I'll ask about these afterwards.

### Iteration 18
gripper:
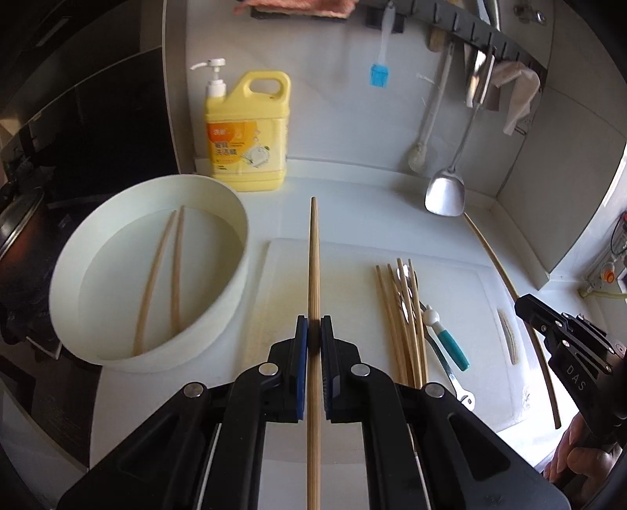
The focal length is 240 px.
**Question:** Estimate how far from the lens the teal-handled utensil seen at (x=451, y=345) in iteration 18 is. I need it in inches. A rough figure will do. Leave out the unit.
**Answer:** 9


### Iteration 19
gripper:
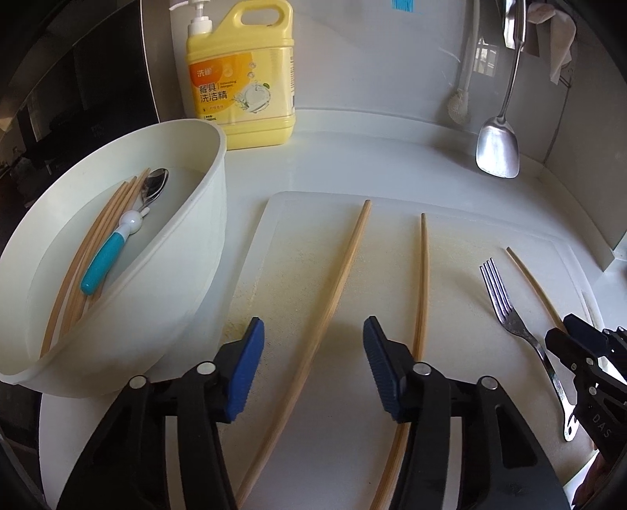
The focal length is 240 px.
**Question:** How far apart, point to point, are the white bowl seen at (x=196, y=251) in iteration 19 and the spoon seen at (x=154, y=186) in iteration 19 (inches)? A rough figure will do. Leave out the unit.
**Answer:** 6

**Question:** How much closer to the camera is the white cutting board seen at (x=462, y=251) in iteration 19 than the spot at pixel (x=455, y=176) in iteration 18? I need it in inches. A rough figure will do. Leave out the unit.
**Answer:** 9

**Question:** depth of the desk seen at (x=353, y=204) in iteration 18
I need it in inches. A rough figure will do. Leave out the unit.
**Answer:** 17

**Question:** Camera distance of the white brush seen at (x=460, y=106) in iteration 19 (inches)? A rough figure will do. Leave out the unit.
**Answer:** 11

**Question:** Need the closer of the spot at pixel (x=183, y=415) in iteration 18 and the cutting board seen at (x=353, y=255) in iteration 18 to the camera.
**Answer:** spot at pixel (x=183, y=415) in iteration 18

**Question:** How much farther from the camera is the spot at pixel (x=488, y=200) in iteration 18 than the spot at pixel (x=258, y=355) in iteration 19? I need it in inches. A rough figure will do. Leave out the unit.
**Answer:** 15

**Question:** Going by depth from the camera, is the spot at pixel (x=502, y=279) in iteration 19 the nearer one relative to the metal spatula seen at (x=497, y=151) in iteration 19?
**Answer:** yep

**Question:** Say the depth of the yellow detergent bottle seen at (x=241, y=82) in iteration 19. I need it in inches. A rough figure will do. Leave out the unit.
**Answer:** 9

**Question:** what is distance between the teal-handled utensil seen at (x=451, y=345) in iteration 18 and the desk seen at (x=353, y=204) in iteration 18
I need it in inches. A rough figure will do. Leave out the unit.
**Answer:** 12

